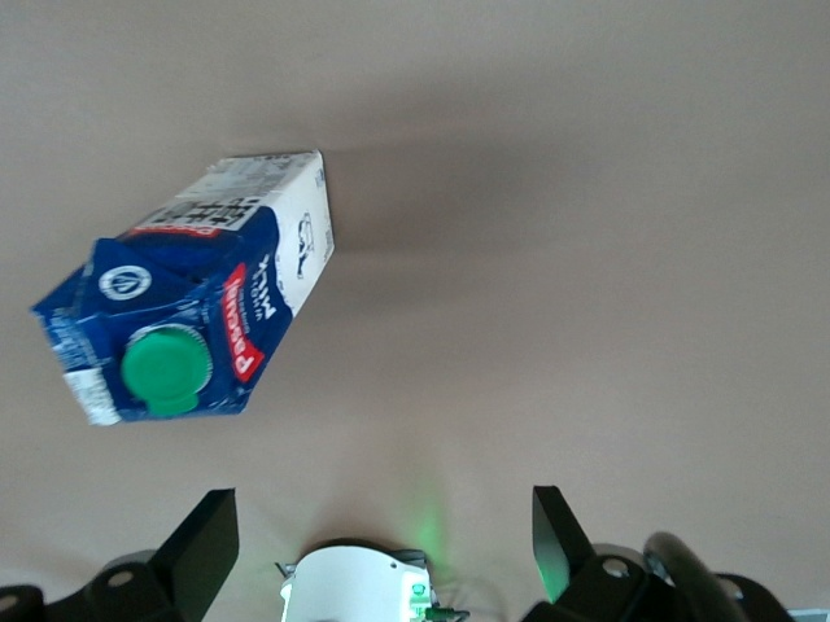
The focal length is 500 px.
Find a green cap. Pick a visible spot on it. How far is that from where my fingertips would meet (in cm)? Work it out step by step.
Where the fingertips would meet: at (384, 495), depth ≈ 16.4 cm
Green cap: at (165, 366), depth ≈ 20.4 cm
Ahead = object depth - fingertip depth = 20.4 - 16.4 = 4.0 cm
Right of the fingertips ≈ -9.2 cm
Down from the fingertips ≈ -3.8 cm
Total distance = sqrt(ahead^2 + right^2 + down^2) = sqrt(4.0^2 + (-9.2)^2 + (-3.8)^2) = 10.7 cm
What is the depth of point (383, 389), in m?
0.47
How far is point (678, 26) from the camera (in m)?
0.31
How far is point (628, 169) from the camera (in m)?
0.35
